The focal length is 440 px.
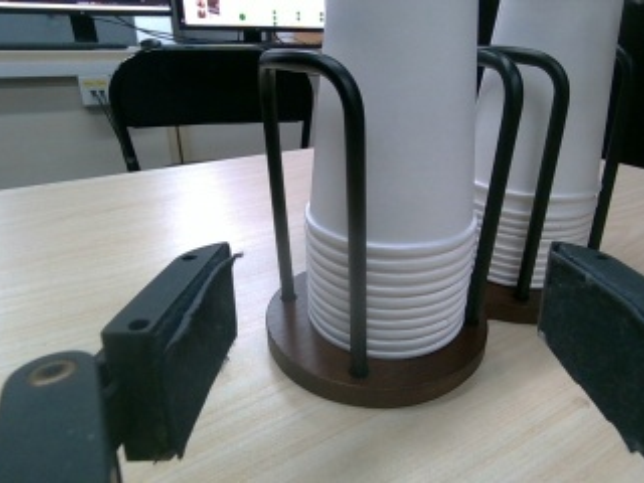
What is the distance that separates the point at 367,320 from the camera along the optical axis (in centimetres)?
17.7

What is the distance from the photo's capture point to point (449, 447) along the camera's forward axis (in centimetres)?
15.7

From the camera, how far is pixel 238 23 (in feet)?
5.506

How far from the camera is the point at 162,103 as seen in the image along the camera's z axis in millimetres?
971

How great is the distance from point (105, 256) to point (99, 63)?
4.051 feet

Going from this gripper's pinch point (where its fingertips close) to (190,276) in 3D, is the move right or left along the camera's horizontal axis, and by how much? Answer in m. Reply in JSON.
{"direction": "left", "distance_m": 0.041}

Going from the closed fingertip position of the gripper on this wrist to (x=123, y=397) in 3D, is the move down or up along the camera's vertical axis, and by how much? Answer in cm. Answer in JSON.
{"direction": "down", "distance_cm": 1.8}

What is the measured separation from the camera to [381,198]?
15.8 cm

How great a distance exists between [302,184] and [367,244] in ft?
0.935

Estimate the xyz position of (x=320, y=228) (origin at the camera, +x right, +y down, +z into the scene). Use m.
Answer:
(0.000, -0.005, 0.176)

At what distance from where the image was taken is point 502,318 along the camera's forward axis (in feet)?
0.736

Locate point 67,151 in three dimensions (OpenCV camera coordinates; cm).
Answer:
(-78.1, -27.6, 136.9)

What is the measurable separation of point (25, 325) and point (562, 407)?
0.849 ft

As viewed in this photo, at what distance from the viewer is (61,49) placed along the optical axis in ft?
4.582

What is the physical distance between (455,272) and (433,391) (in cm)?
4.9

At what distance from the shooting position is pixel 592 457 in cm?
15.1

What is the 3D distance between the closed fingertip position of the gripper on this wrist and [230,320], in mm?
40

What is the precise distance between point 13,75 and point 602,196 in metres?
1.474

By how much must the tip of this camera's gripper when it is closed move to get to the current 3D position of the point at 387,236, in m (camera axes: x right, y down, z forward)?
(0.009, -0.008, 0.051)

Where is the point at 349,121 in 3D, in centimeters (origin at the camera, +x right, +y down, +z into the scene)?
(0.9, -3.7, 13.4)

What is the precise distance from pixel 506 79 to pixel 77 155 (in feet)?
4.904

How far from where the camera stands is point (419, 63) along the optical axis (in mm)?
142

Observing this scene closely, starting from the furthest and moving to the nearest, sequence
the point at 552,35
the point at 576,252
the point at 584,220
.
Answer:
the point at 584,220
the point at 552,35
the point at 576,252

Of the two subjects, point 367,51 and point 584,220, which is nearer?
point 367,51

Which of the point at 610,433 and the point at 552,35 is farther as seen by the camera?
the point at 552,35

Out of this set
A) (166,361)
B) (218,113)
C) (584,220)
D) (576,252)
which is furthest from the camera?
(218,113)

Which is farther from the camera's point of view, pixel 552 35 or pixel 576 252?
pixel 552 35
